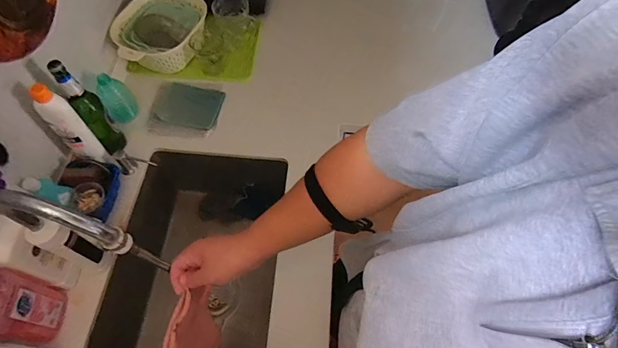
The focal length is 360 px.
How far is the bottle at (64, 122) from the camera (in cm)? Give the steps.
Opposite edges: (32, 84), (103, 162)
True size ≈ 21.8 cm
Apparent size = √((103 - 32)² + (162 - 84)²) = 105 px
Distance from the camera = focal length × true size / apparent size = 360 × 21.8 / 105 = 74.7 cm
